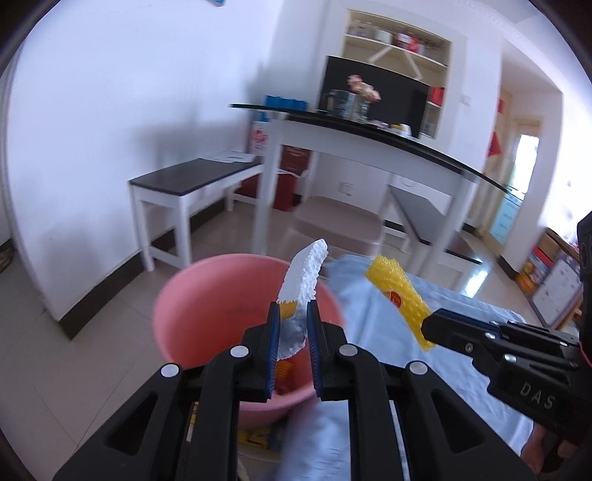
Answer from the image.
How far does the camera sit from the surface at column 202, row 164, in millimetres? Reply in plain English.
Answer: Measured from the camera, the surface at column 202, row 164 is 1036 mm away.
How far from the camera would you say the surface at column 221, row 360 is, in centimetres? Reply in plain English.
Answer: The z-distance from the camera to the surface at column 221, row 360 is 7.4 cm.
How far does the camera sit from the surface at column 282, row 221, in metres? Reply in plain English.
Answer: The range from the camera to the surface at column 282, row 221 is 1.701 m.
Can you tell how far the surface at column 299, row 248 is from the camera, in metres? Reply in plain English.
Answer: The depth of the surface at column 299, row 248 is 0.641 m.
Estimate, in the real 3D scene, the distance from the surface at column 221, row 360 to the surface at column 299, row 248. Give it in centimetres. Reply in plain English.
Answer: The segment joining the surface at column 221, row 360 and the surface at column 299, row 248 has a length of 57.1 cm.
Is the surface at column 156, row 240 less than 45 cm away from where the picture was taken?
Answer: No.
